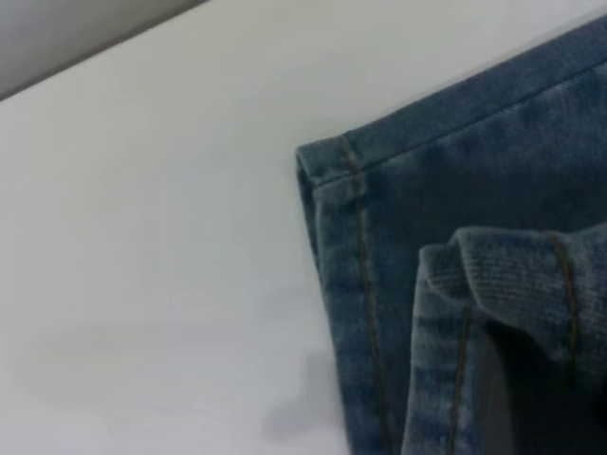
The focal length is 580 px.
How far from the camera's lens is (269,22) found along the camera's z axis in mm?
199

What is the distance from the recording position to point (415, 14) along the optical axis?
0.609 feet

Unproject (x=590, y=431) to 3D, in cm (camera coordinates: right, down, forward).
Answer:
(4.2, 2.9, 8.7)

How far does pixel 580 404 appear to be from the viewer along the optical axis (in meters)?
0.096

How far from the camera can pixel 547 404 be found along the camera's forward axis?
9.4 cm

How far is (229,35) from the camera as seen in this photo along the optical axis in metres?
0.202

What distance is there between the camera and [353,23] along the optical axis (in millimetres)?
191

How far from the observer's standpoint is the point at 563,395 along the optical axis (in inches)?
3.84

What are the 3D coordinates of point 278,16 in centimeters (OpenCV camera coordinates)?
(-1.1, -7.4, 19.8)

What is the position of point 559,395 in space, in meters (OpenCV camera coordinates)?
(0.041, 0.027, 0.097)

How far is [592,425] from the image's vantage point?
90 mm

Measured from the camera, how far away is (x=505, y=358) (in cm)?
10.9
